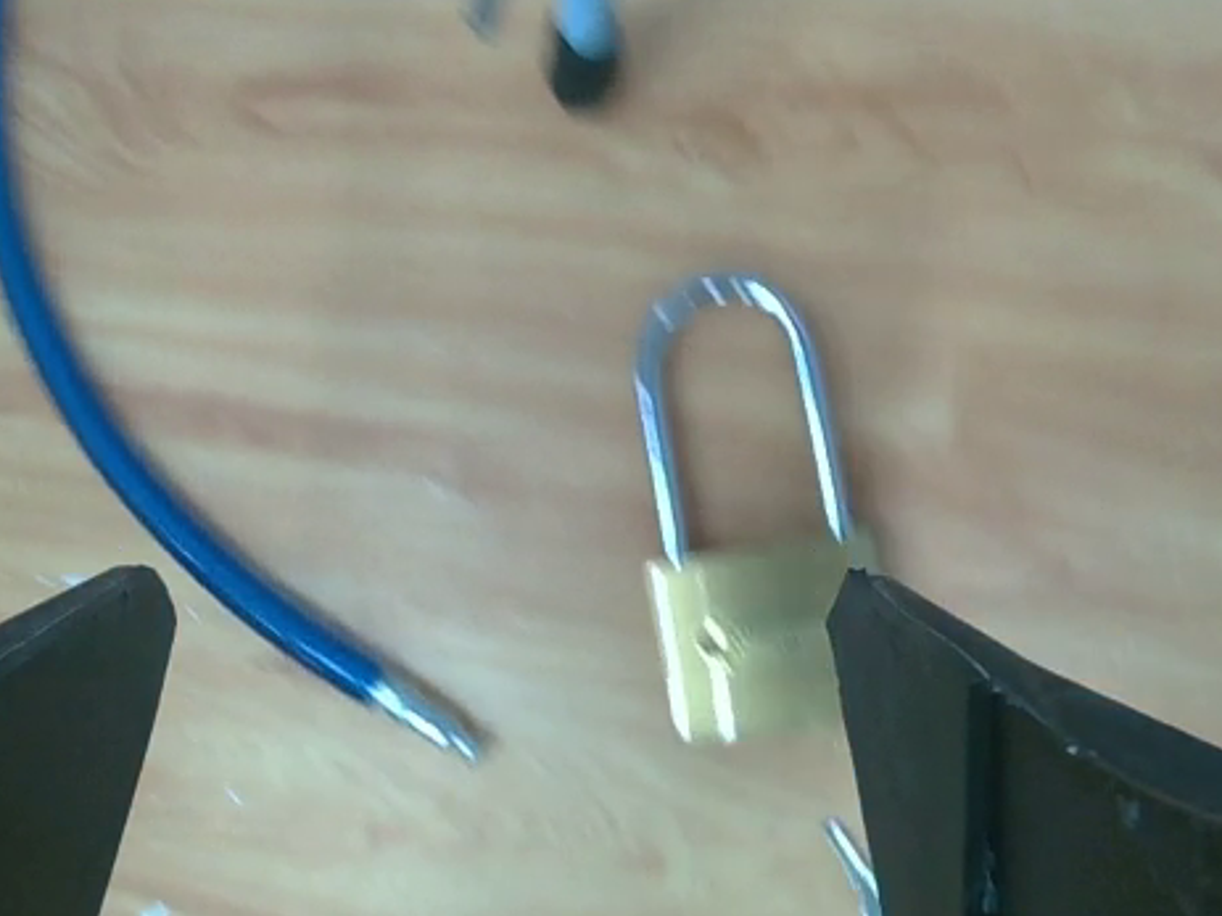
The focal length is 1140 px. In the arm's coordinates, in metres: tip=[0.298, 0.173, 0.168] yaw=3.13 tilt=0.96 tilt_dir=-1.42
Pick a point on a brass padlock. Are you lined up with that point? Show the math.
Brass padlock: pixel (740, 600)
Going straight down, the gripper lands at: (647, 567)
Error right in the image ≈ 0.025 m
Error up in the image ≈ -0.008 m
Image right, in the arm's axes = (cos(yaw), sin(yaw)) = (cos(3.13), sin(3.13)) = (-1.000, 0.012)
Image up, in the arm's axes = (-sin(yaw), cos(yaw)) = (-0.012, -1.000)
Move = error right × image right + error up × image up = 0.025 × (-1.000, 0.012) + (-0.008) × (-0.012, -1.000) = (-0.025, 0.008) m
Target = tip + move = (0.298, 0.173) + (-0.025, 0.008) = (0.273, 0.181) m
Length of the move = √((-0.025)² + 0.008²) = 0.026 m
Lined up (within 0.02 m)? 0.026 ≥ 0.02, so no
